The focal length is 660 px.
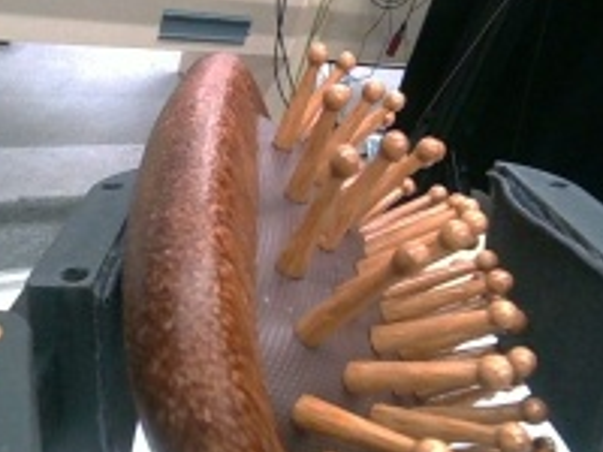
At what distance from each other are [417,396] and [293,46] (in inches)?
58.73

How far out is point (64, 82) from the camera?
1.755 meters

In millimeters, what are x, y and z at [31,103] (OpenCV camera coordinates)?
(-696, -314, 1624)

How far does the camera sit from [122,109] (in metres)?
1.733

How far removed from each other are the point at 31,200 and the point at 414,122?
838 mm

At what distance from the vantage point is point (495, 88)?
1.372m

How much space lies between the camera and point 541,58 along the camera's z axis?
134.6cm

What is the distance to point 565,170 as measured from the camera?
1.467 meters

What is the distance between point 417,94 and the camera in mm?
1403

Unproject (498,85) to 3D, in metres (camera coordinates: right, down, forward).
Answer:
(0.408, -0.293, 1.372)

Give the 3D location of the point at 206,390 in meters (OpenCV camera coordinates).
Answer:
(-0.009, 0.015, 0.062)

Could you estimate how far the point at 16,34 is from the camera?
3.920 ft

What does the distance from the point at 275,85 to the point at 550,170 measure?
657mm

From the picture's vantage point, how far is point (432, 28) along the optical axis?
1.312 metres

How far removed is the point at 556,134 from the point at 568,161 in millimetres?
64

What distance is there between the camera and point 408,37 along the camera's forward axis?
161.6cm
